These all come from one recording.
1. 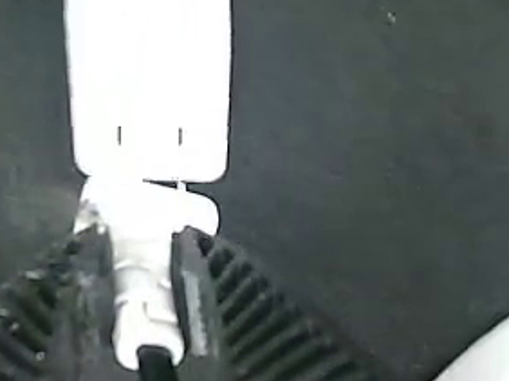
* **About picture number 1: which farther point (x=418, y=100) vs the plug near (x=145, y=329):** point (x=418, y=100)
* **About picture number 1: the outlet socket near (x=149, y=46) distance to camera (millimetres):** 142
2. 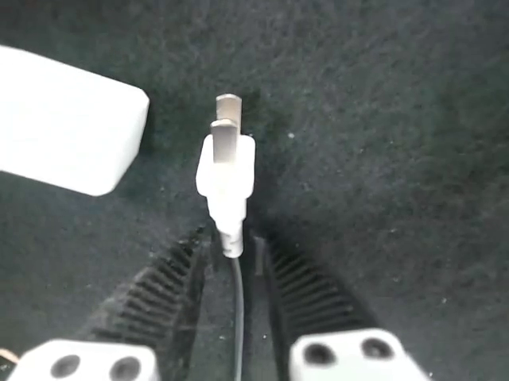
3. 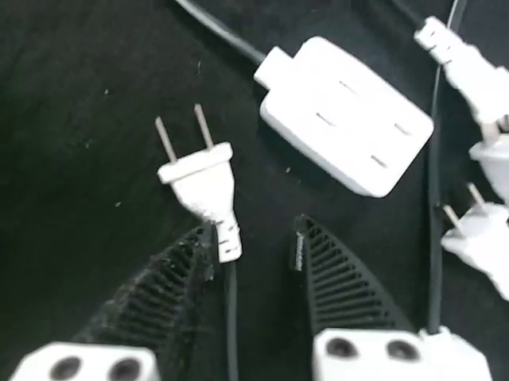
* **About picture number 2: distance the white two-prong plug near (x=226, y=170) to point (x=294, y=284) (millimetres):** 35
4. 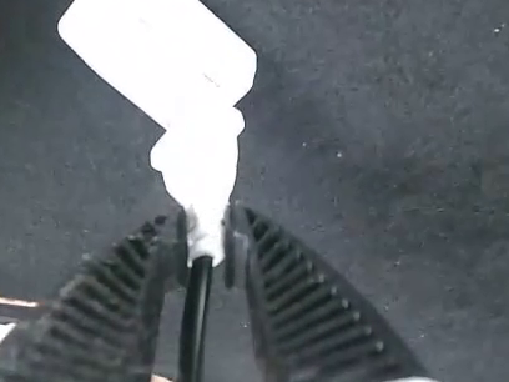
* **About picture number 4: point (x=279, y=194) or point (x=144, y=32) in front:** point (x=144, y=32)
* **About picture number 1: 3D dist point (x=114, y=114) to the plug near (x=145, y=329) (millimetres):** 42
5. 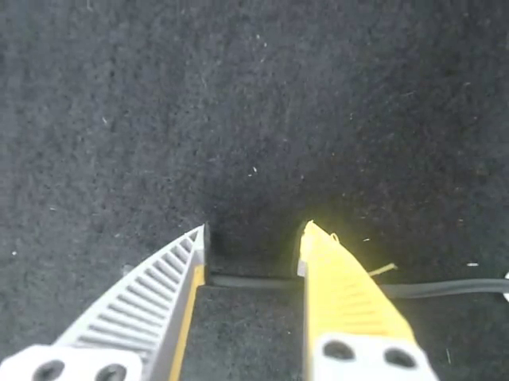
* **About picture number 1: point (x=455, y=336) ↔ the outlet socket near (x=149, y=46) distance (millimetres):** 118
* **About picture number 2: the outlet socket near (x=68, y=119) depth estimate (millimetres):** 86
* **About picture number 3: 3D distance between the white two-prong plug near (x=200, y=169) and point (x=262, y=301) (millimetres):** 56
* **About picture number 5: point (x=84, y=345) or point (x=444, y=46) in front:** point (x=84, y=345)
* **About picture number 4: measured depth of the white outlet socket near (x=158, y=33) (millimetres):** 137
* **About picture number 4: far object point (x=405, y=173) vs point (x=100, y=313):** point (x=405, y=173)
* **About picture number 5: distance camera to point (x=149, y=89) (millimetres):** 112
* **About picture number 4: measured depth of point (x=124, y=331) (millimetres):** 94
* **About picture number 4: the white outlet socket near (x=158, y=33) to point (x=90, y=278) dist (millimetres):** 65
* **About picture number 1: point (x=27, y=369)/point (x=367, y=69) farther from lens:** point (x=367, y=69)
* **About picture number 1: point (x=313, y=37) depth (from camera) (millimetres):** 172
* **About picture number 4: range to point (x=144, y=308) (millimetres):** 101
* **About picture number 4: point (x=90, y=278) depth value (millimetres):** 102
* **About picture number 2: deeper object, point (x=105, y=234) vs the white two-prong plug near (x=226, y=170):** point (x=105, y=234)
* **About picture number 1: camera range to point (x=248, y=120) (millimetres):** 180
